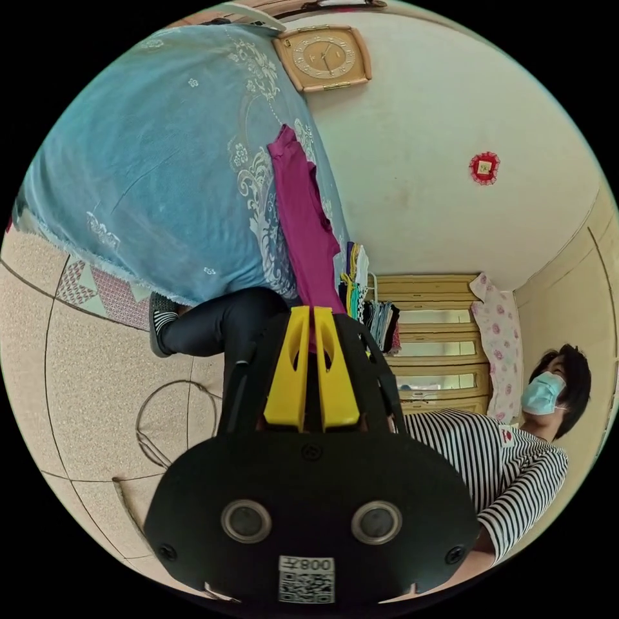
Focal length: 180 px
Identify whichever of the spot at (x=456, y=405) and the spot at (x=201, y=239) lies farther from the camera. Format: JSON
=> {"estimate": "spot at (x=456, y=405)"}
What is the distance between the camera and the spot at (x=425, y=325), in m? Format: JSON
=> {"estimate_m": 2.11}
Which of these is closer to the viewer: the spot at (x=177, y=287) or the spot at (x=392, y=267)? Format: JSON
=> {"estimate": "spot at (x=177, y=287)"}
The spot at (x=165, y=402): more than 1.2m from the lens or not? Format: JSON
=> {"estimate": false}
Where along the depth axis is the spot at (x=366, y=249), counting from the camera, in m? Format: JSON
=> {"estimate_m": 1.94}
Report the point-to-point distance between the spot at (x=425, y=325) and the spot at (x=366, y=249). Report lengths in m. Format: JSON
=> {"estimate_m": 1.25}
